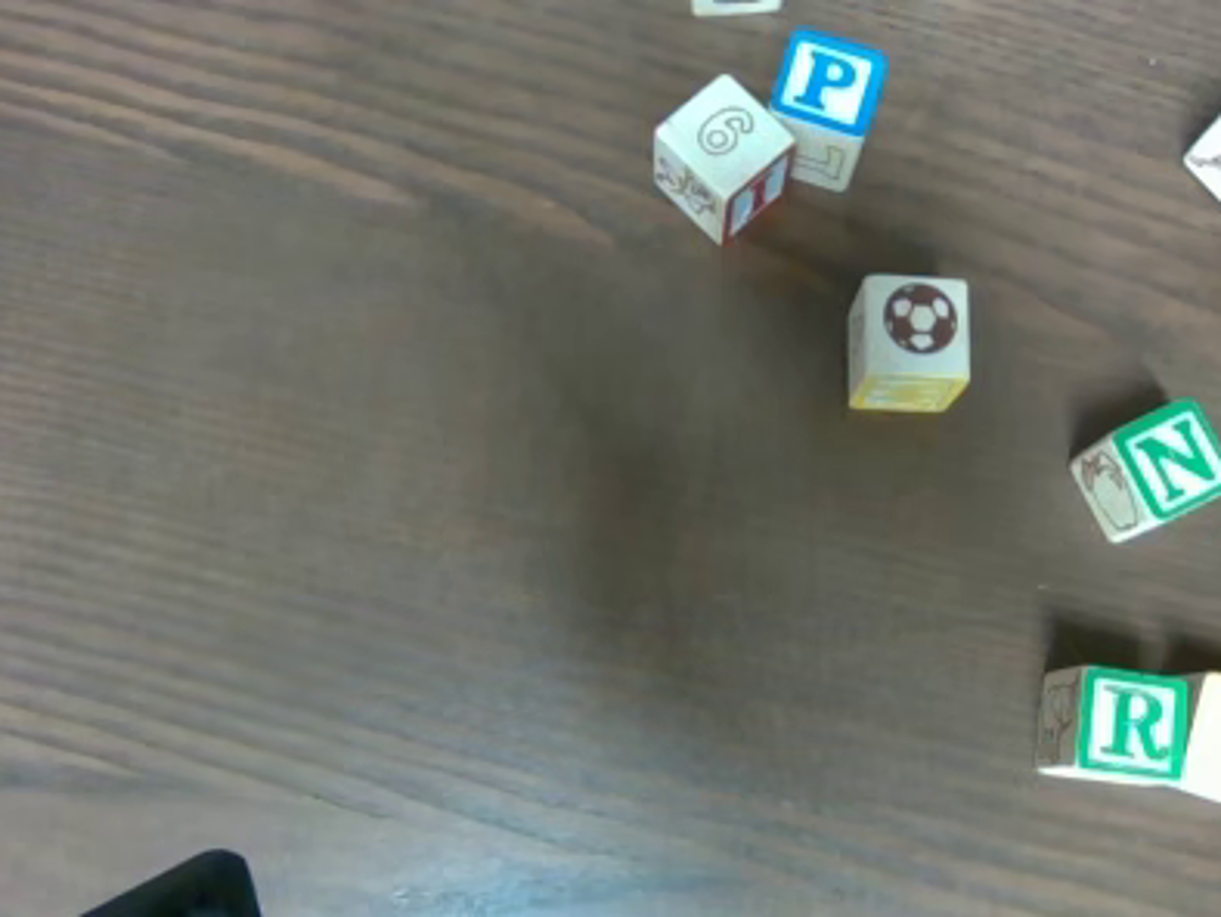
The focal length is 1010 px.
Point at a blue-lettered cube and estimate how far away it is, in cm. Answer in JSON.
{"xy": [835, 72], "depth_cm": 29.6}
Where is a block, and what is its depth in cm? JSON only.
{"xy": [723, 150], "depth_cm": 28.9}
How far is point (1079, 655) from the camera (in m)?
0.302
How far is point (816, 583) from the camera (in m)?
0.299
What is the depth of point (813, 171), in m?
0.315
